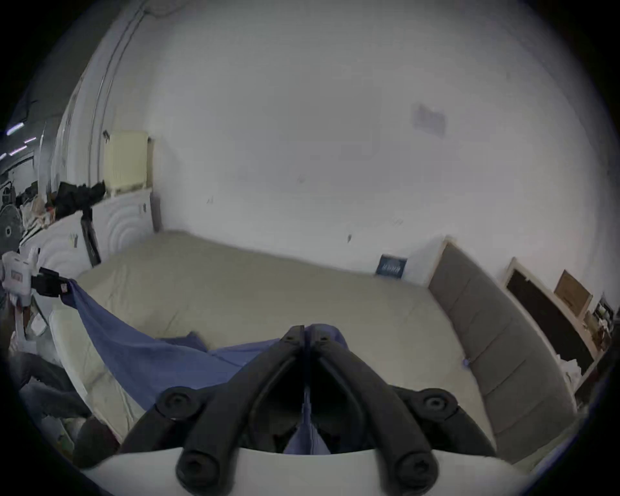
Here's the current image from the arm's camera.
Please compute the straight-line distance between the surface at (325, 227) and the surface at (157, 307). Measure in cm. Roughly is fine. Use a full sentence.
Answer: In the real scene, the surface at (325, 227) and the surface at (157, 307) are separated by 96 cm, point to point.
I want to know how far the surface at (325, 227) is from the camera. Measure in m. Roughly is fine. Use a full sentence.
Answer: The z-distance from the camera to the surface at (325, 227) is 1.08 m.
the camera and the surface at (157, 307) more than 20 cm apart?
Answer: Yes.
